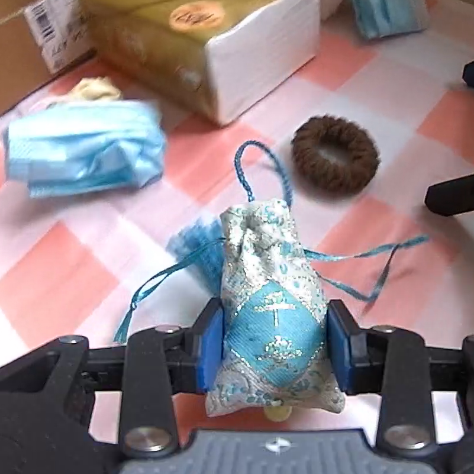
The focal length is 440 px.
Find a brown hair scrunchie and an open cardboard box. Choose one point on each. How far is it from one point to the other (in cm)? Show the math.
Brown hair scrunchie: pixel (334, 155), depth ~ 22.6 cm
Open cardboard box: pixel (5, 32), depth ~ 23.2 cm
Gap across the image ~ 22.4 cm
Depth gap = 23.2 - 22.6 = 0.6 cm
Distance = sqrt(gap across the image**2 + depth gap**2) = sqrt(22.4**2 + 0.6**2) = 22.4 cm
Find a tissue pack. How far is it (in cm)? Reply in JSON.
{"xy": [205, 25], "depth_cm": 21.0}
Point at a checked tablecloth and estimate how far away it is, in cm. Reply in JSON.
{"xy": [400, 91], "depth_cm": 26.4}
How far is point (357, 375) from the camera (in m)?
0.101
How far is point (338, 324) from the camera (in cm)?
12.1
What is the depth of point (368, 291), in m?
0.185
